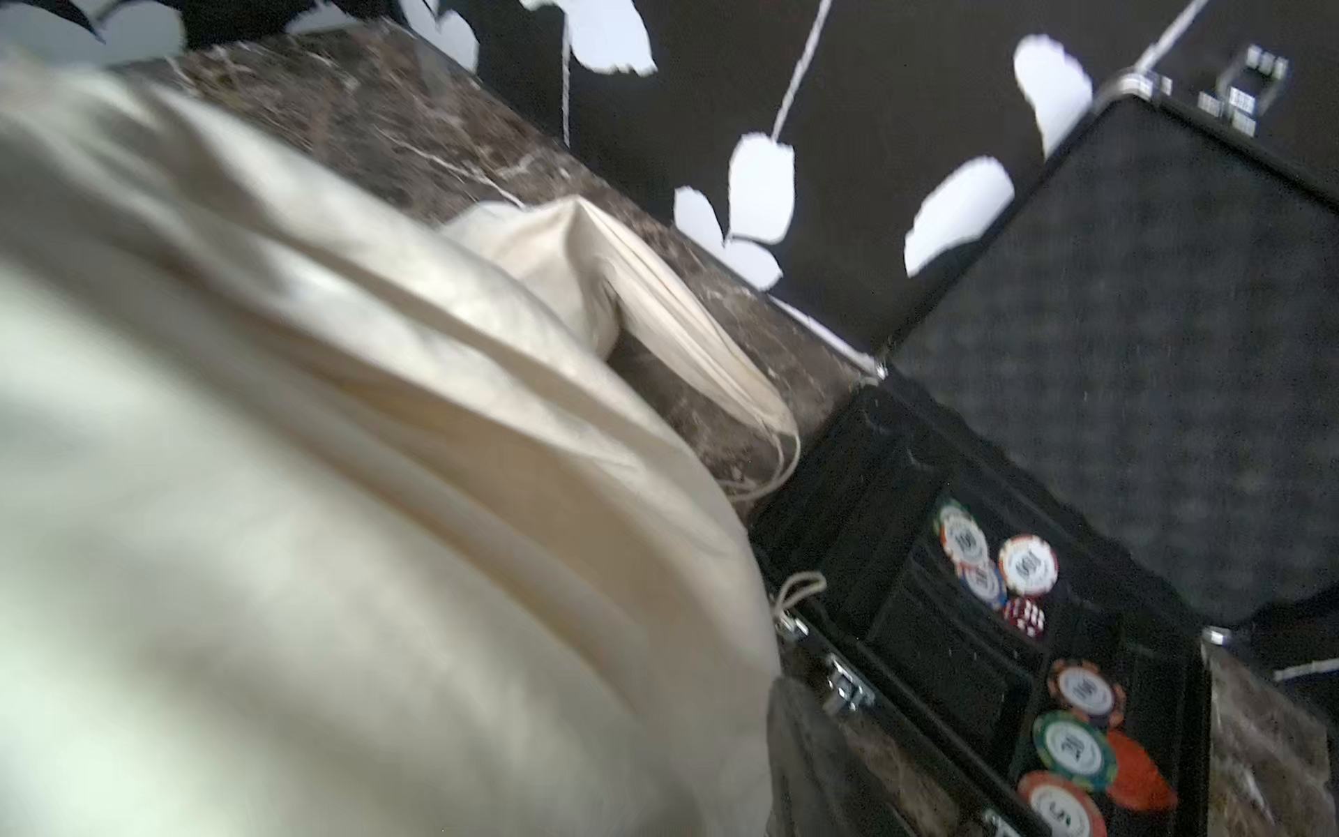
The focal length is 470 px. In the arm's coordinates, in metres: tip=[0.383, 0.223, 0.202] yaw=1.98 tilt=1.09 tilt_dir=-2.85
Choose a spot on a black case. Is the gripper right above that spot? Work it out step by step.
Black case: at (1164, 236)
Where the gripper would land: (590, 746)
Error right in the image ≈ 0.291 m
Error up in the image ≈ 0.227 m
Image right, in the arm's axes = (cos(yaw), sin(yaw)) = (cos(1.98), sin(1.98)) = (-0.398, 0.917)
Image up, in the arm's axes = (-sin(yaw), cos(yaw)) = (-0.917, -0.398)
Move = error right × image right + error up × image up = 0.291 × (-0.398, 0.917) + 0.227 × (-0.917, -0.398) = (-0.324, 0.177) m
Goal = tip + move = (0.383, 0.223) + (-0.324, 0.177) = (0.059, 0.400) m
Length of the move = √((-0.324)² + 0.177²) = 0.369 m
Lined up (within 0.02 m)? 0.369 ≥ 0.02, so no
